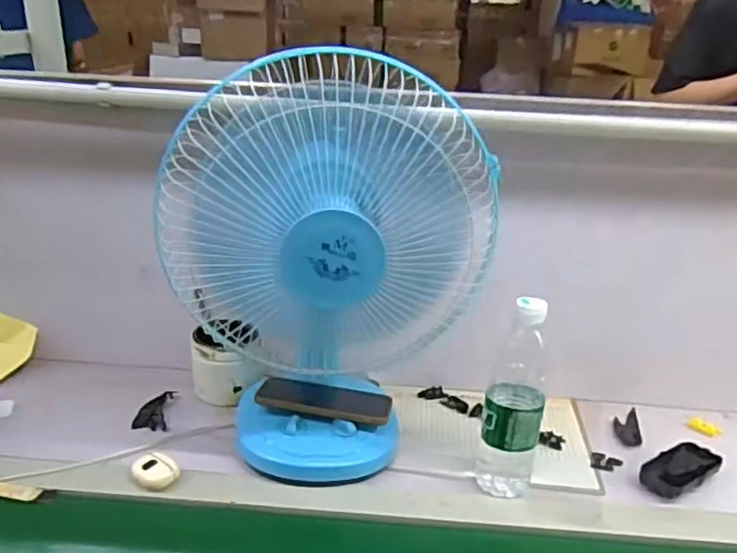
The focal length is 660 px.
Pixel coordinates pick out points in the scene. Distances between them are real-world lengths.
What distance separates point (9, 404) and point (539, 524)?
0.701 metres

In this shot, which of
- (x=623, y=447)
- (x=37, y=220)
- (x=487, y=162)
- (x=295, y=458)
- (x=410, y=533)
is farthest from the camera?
(x=410, y=533)

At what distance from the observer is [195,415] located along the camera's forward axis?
2.833 feet

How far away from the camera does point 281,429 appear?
0.754 m

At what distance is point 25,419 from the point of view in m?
0.845

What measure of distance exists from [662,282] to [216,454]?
2.072ft

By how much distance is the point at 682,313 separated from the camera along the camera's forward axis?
3.018ft

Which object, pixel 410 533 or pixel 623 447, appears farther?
pixel 410 533

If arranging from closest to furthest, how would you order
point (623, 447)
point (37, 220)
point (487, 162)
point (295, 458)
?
point (487, 162) < point (295, 458) < point (623, 447) < point (37, 220)

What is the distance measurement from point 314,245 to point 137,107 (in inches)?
15.67

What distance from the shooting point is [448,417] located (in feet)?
2.937

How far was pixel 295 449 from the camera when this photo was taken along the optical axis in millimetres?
741

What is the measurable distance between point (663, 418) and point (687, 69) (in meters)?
1.030

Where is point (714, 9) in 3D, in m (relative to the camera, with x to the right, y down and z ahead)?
(0.758, -0.575, 1.569)

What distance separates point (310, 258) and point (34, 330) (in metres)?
0.593

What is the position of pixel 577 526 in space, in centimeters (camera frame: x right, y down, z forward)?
(22.8, 27.6, 70.3)

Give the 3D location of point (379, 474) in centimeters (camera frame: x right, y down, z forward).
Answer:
(1.2, 23.8, 76.2)

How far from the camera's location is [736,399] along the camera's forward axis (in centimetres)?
94.4

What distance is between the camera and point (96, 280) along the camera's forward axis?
3.279 feet

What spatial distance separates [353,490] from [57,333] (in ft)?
1.795

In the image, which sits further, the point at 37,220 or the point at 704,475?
the point at 37,220

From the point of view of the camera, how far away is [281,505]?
2.231 ft

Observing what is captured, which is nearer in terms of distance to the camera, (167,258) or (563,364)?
(167,258)
